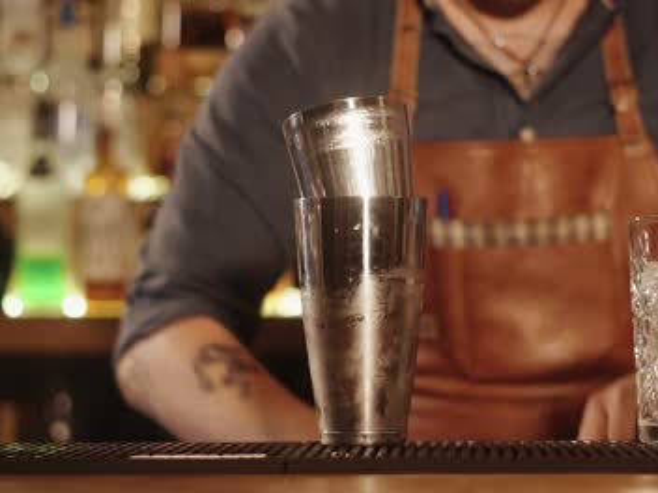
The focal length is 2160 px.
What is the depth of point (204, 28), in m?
3.091
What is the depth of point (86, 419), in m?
2.950
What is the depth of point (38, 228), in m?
2.916
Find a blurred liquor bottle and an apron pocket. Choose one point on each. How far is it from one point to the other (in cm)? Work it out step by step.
Blurred liquor bottle: pixel (105, 230), depth ≈ 286.5 cm
Apron pocket: pixel (524, 295), depth ≈ 208.2 cm
Offset across the image ≈ 52.9 cm
Depth offset = 286.5 − 208.2 = 78.3 cm
Distance = √(offset across the image² + depth offset²) = √(52.9² + 78.3²) = 94.5 cm
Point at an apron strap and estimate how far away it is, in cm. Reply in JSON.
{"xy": [623, 86], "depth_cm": 219.8}
